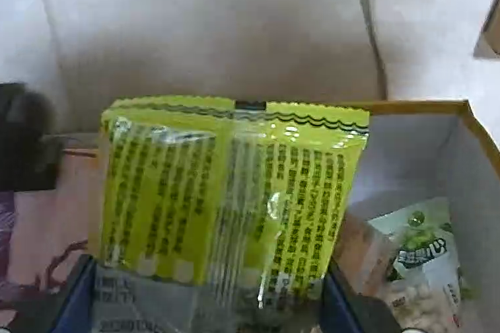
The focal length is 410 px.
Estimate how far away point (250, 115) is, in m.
0.103
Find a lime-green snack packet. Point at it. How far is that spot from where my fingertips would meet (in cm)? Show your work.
Where the fingertips would meet: pixel (201, 264), depth ≈ 13.1 cm
Lime-green snack packet: pixel (224, 202), depth ≈ 9.9 cm
Ahead = object depth - fingertip depth = 9.9 - 13.1 = -3.2 cm
Right of the fingertips ≈ 0.6 cm
Down from the fingertips ≈ -2.4 cm
Total distance = sqrt(ahead^2 + right^2 + down^2) = sqrt((-3.2)^2 + 0.6^2 + (-2.4)^2) = 4.0 cm
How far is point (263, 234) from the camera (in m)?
0.099
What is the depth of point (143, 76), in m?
0.395
